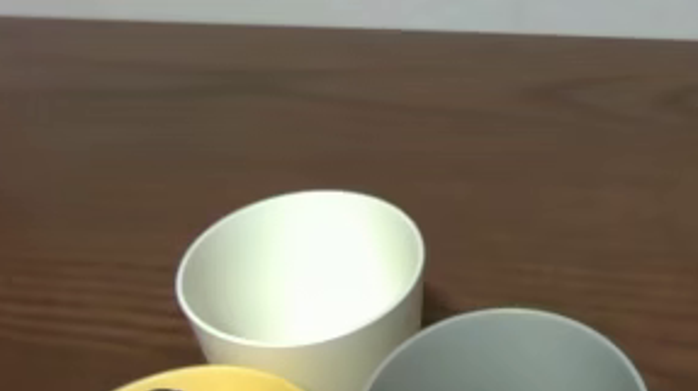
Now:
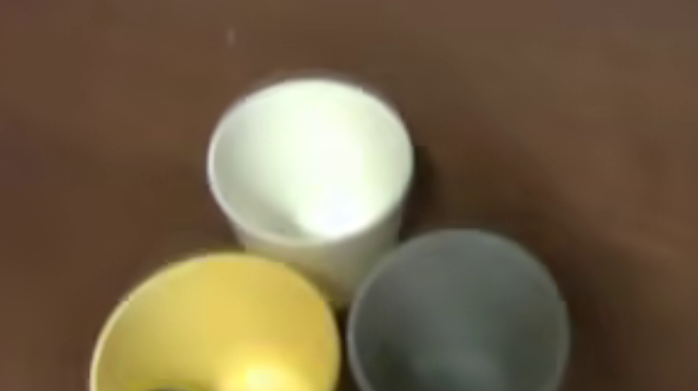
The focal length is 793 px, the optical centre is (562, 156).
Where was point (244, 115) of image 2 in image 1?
[226, 227]
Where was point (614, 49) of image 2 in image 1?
[642, 180]
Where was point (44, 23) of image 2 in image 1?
[25, 230]
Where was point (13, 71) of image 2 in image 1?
out of view
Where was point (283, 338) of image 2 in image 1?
out of view
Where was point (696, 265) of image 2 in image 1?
out of view
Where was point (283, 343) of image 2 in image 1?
out of view
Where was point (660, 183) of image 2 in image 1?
out of view
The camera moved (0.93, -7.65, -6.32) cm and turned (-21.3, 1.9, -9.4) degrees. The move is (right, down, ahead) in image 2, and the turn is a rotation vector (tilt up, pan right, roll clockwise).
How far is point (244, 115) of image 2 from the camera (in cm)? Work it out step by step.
Match in image 1: (226, 227)
Lens distortion: small
With the camera's turn undone = (226, 227) rotated by (21.3, -1.9, 9.4) degrees = (194, -138)
Disparity in y = -138 − 115 = -253 px
Pixels from centre = -138 − 156 = -294 px
Depth = (focal length × move down − pixels from centre × move ahead) / disparity = (793 × (-7.65) − (-294) × (-6.32)) / (-253) = (-6066.45 − 1858.08) / (-253) = -7924.53 / (-253) = 31.3 cm
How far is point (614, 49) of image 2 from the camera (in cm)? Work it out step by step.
Match in image 1: (642, 180)
Lens distortion: small
With the camera's turn undone = (642, 180) rotated by (21.3, -1.9, 9.4) degrees = (639, -112)
Disparity in y = -112 − 49 = -161 px
Pixels from centre = -112 − 156 = -268 px
Depth = (focal length × move down − pixels from centre × move ahead) / disparity = (793 × (-7.65) − (-268) × (-6.32)) / (-161) = (-6066.45 − 1693.76) / (-161) = -7760.21 / (-161) = 48.2 cm
